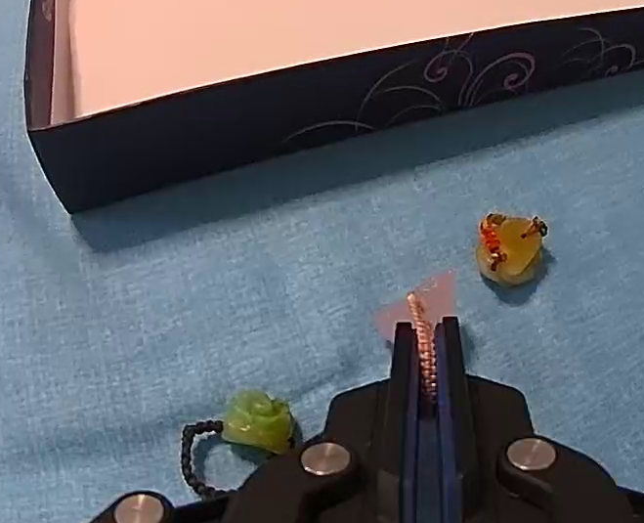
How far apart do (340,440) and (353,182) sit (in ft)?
0.301

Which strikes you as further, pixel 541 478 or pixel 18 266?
pixel 18 266

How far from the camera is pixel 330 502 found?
0.261 feet

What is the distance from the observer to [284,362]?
0.456 ft

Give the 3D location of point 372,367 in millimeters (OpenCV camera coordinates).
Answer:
(11, 24, 138)

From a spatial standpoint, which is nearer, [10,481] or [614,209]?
[10,481]

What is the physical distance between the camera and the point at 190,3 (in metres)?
0.219

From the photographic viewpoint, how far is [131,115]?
5.62 inches

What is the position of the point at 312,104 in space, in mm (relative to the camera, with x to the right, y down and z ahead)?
(-3, -43, 161)

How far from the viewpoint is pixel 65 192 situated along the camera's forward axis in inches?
6.11

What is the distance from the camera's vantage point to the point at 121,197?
0.541 ft

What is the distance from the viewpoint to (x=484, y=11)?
21.7 cm

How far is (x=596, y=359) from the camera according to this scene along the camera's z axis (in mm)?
136

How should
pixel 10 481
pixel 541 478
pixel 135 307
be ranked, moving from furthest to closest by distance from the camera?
pixel 135 307 > pixel 10 481 > pixel 541 478

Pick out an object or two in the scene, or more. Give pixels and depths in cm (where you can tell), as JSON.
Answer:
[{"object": "yellow pendant", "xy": [513, 254], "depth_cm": 14.5}, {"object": "thin pink bead strand", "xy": [417, 310]}, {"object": "green rose pendant", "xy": [259, 420], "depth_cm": 12.2}, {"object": "navy box", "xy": [415, 112], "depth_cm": 17.7}]

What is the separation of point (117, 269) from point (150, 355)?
27 millimetres

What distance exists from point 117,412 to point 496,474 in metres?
0.088

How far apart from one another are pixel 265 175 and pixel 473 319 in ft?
0.232
